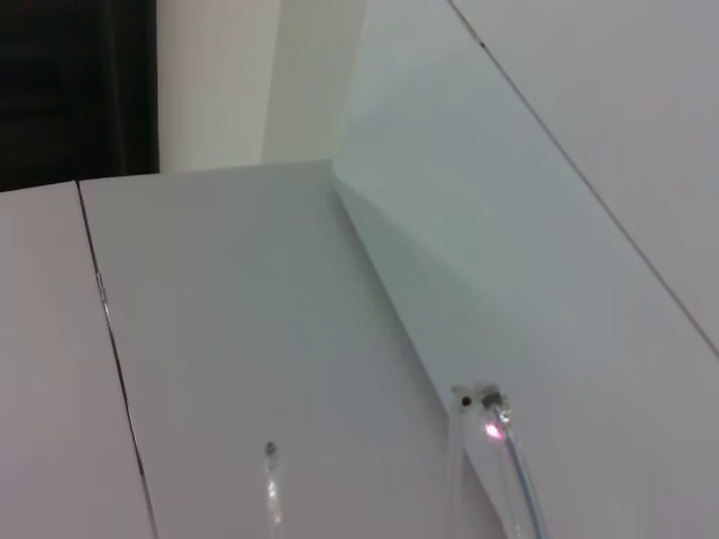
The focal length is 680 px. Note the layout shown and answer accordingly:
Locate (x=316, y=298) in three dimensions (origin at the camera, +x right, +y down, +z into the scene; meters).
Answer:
(-0.067, 0.035, 0.890)

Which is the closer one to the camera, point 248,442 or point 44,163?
point 248,442

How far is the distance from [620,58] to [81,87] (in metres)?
2.827

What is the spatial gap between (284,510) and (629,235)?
45.3 cm

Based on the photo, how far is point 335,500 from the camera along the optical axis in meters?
0.735

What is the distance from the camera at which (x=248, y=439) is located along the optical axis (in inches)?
29.65

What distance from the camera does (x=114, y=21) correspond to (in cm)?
232.5

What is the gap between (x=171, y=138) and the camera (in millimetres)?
2430

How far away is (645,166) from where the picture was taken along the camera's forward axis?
1.530ft

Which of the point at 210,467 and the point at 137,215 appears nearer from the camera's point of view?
the point at 210,467

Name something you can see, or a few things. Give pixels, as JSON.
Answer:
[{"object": "clear glasses", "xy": [500, 449]}]

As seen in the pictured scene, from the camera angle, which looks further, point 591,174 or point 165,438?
point 165,438

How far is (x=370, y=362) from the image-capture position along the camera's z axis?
2.745 feet

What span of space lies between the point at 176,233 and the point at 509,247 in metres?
0.488

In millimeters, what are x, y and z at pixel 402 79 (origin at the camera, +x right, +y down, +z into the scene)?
(40, -215, 761)

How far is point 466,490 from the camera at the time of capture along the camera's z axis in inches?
30.23

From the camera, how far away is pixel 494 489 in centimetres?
74.9

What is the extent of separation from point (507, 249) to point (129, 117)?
2283 mm
